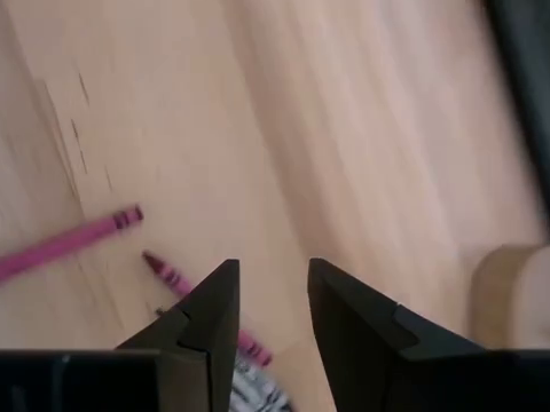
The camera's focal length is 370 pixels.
Along the gripper's forward direction, how far do the fingertips have left to the crayon at pixel <7, 267>? In mm, please. Digits only.
44
teleop check: sideways distance from claw to the crayon at pixel <7, 267>? In mm, please. Digits only. Count left as positive.
112
